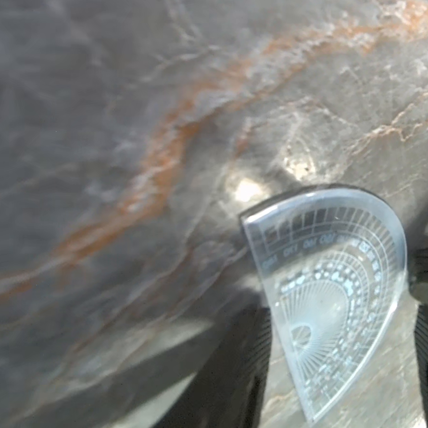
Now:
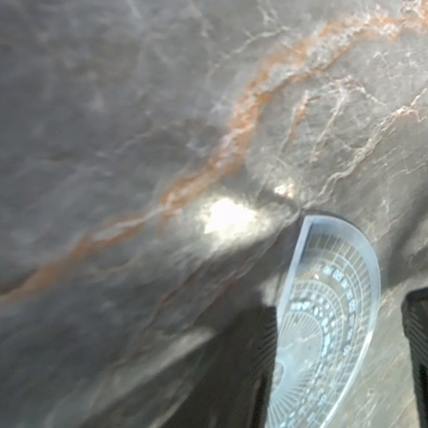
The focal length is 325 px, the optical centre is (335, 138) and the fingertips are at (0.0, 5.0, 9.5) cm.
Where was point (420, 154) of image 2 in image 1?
[404, 175]
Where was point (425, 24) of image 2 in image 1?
[411, 31]
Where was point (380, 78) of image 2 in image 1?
[350, 97]
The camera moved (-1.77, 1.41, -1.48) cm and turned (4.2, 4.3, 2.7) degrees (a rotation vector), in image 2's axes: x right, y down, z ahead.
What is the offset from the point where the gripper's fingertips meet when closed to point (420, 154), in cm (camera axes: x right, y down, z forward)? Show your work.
Match in image 1: (404, 175)
Lens distortion: small
Without the rotation = (404, 175) rotated by (-4.2, -4.3, -2.7) degrees = (382, 196)
Shift in y = 196 - 154 = 42 px
Pixels from centre = 196 - 138 = 58 px
Depth = (focal length * move down - pixels from centre * move ahead) / shift = (325 * 1.41 - 58 * (-1.48)) / 42 = (458.25 - (-85.84)) / 42 = 544.09 / 42 = 13.0 cm
Right of the camera = (x - centre x) * depth / focal length = (420 - 335) * 13.0 / 325 = 3.4 cm
Down from the camera = (y - centre y) * depth / focal length = (154 - 138) * 13.0 / 325 = 0.6 cm
From the fingertips = (right, down, depth) - fingertips = (3.4, 0.6, 13.0) - (0.0, 5.0, 9.5) = (3.4, -4.4, 3.5) cm
Between the fingers? no
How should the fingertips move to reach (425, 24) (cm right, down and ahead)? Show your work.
Match in image 1: (411, 31)
Lens distortion: small
Without the rotation = (411, 31) rotated by (-4.2, -4.3, -2.7) degrees = (380, 55)
Shift in x = 380 - 425 = -45 px
Pixels from centre = 380 - 335 = 45 px
Depth = (focal length * move right - pixels from centre * move ahead) / shift = (325 * (-1.77) - 45 * (-1.48)) / (-45) = (-575.25 - (-66.6)) / (-45) = -508.65 / (-45) = 11.3 cm
Right of the camera ≈ 3.2 cm
Down from the camera ≈ -3.7 cm
From the fingertips = (right, down, depth) - fingertips = (3.2, -3.7, 11.3) - (0.0, 5.0, 9.5) = (3.2, -8.7, 1.8) cm
Between the fingers? no
